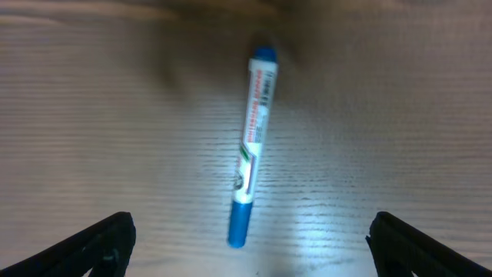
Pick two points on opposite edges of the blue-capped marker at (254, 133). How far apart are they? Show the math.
Real size ≈ 14.0 cm
Endpoints: (240, 247), (265, 47)
Apparent size = √((265 - 240)² + (247 - 47)²) = 202 px
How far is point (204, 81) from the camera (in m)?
0.163
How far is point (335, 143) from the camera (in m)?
0.171
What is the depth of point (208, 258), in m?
0.203
